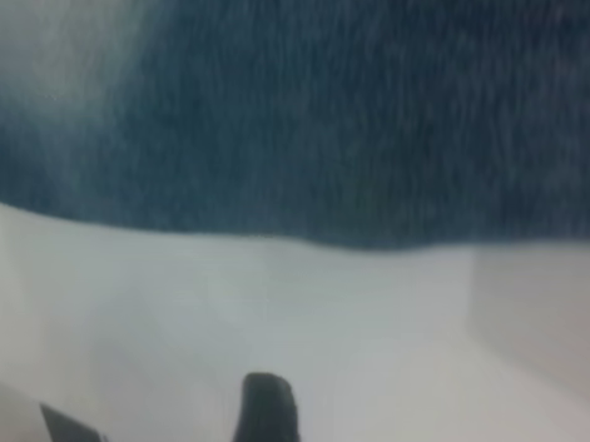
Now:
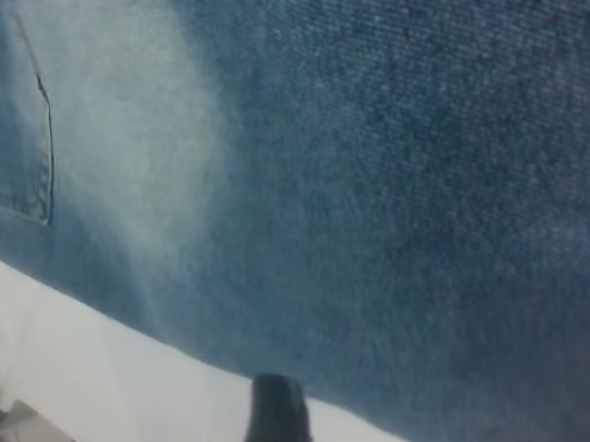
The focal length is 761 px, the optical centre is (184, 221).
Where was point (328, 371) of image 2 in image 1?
[258, 206]
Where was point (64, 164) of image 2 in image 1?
out of view
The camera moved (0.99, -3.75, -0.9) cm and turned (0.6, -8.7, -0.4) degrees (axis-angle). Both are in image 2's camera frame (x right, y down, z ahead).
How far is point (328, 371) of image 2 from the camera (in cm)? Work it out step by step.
Same point in image 1: (258, 206)
Lens distortion: small
Without the rotation = (258, 206) rotated by (-0.6, 8.7, 0.4) degrees = (377, 215)
Parallax in y = 215 − 371 = -156 px
Pixels from centre = 215 − 221 = -6 px
Depth = (focal length × move down − pixels from centre × move ahead) / parallax = (761 × (-3.75) − (-6) × (-0.9)) / (-156) = (-2853.75 − 5.4) / (-156) = -2859.15 / (-156) = 18.3 cm
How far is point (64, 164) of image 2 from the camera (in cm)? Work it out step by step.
Same point in image 1: out of view, so can't triangulate
Estimated depth ≈ 26.7 cm
